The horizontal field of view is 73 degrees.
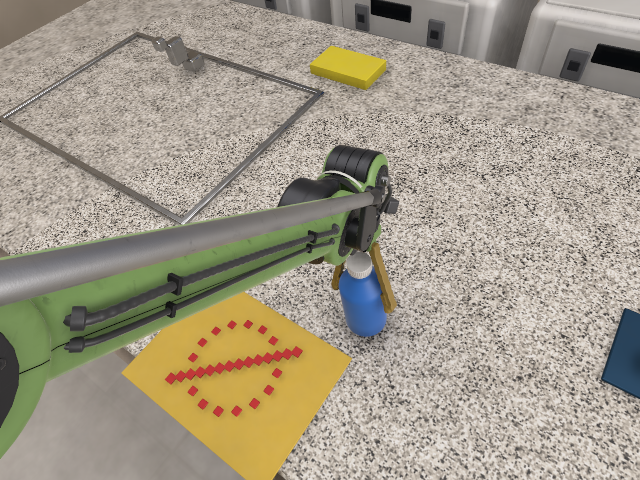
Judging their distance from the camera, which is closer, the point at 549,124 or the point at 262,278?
the point at 262,278

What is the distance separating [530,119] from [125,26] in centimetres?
165.0

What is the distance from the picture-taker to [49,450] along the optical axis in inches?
66.89

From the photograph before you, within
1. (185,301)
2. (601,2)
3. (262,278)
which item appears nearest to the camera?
(185,301)

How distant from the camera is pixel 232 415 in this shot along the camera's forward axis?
31.46 inches

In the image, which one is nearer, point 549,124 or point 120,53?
point 549,124

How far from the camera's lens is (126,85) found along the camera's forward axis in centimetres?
154.2

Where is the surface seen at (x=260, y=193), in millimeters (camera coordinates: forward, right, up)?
(1146, -159, 124)

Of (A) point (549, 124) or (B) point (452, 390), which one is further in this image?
(A) point (549, 124)

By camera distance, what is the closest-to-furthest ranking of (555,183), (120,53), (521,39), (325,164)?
1. (325,164)
2. (555,183)
3. (120,53)
4. (521,39)

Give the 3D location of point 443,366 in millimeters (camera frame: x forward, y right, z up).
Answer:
(818, 235, -241)

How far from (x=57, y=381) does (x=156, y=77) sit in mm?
1363

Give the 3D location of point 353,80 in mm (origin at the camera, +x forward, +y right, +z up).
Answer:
(1376, 107, 511)

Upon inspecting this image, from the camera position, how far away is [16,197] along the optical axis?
4.059ft

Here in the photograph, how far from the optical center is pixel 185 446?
65.17 inches

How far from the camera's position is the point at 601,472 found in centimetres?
68.9

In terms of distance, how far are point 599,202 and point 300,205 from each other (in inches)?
37.95

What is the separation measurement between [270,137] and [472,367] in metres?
0.83

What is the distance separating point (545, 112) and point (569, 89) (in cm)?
13.8

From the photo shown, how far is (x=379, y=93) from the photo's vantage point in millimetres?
1358

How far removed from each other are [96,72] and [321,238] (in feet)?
5.09

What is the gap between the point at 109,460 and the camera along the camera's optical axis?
1.65m

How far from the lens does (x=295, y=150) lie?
123.5cm
